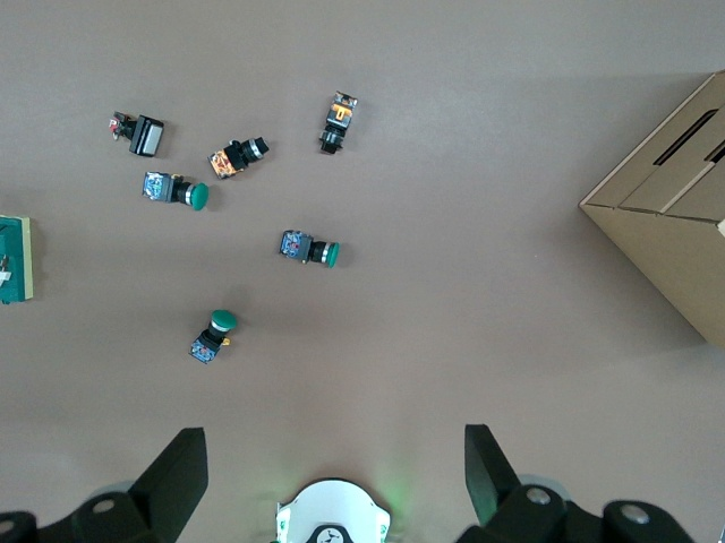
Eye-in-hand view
* **depth margin pixel column 660, row 27 over pixel column 688, row 190:** 121 mm
* **range pixel column 506, row 147 to pixel column 660, row 27:** 247 mm
* **pixel column 386, row 192 depth:** 619 mm
* **distance from pixel column 386, row 192 to pixel column 530, row 269:** 241 mm
* **estimated depth of pixel column 506, row 147:** 606 mm
* **closer one (pixel column 496, row 40, pixel column 623, row 351):** pixel column 496, row 40
